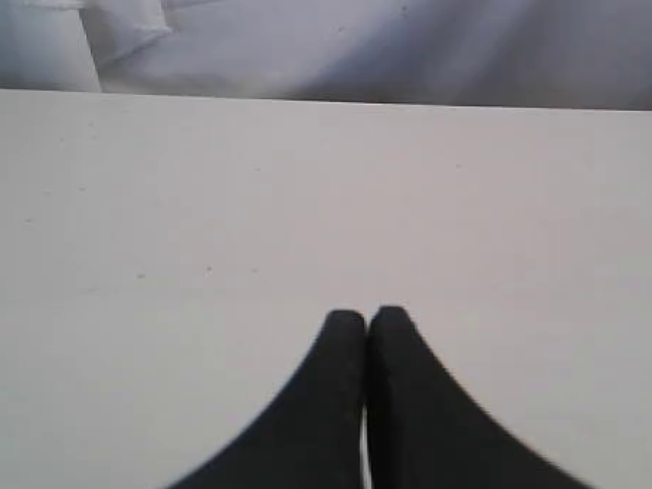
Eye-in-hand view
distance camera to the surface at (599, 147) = 60cm
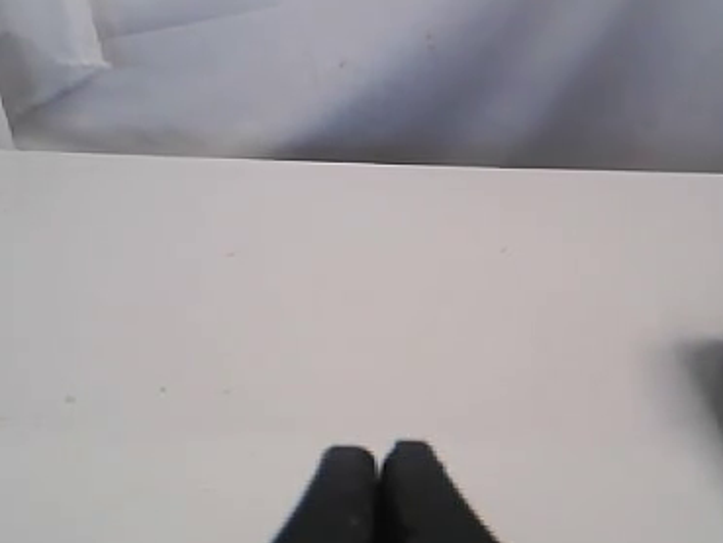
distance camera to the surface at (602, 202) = 64cm
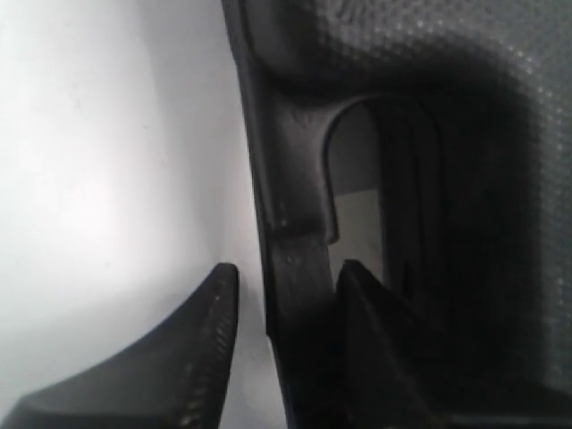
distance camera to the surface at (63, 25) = 11cm
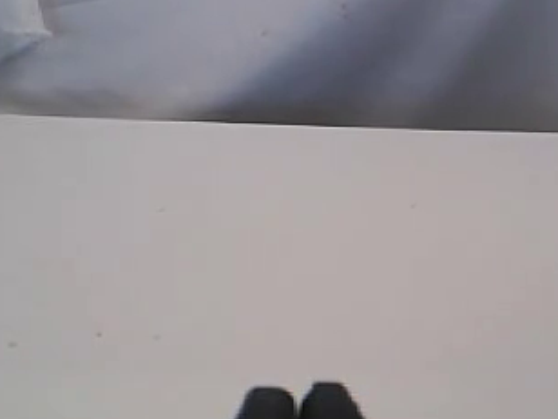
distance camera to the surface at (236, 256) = 53cm
